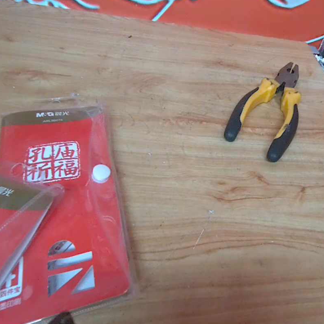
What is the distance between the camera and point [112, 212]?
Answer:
0.196m
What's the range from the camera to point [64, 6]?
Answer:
0.440m
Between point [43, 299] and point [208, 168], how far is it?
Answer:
0.144m
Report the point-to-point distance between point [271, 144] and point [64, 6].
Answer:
0.366m
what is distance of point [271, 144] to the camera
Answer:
0.250m
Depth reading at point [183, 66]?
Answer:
0.344m
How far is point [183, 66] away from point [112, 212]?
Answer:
0.214m
